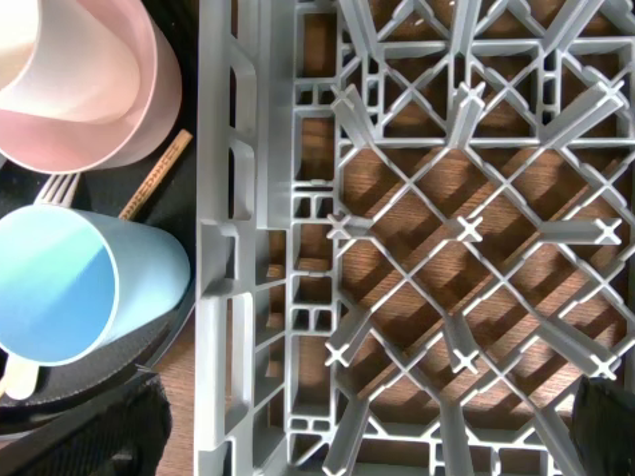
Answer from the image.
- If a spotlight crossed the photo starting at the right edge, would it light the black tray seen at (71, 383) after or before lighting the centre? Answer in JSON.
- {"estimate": "after"}
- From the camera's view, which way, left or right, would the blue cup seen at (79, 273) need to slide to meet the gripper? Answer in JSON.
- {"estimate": "right"}
